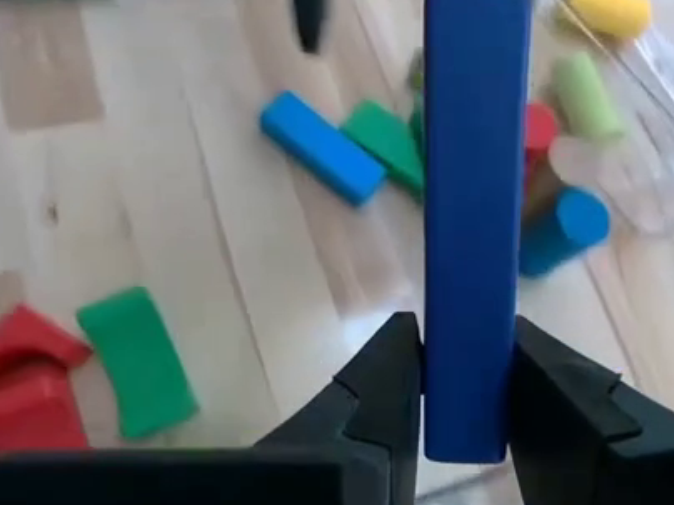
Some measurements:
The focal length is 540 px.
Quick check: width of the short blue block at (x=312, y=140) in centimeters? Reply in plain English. Somewhere near 2.7 cm.
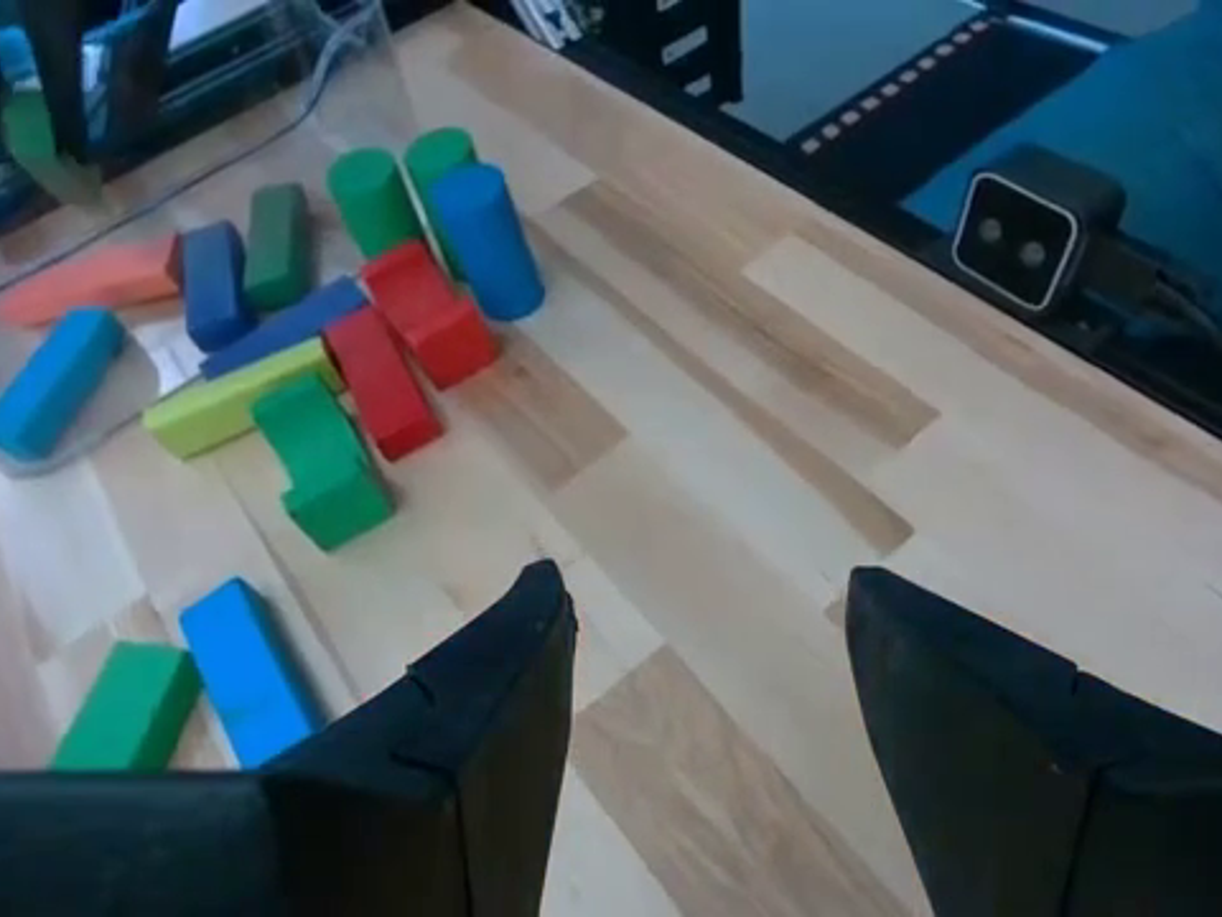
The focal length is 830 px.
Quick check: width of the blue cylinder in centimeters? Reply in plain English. Somewhere near 3.1 cm.
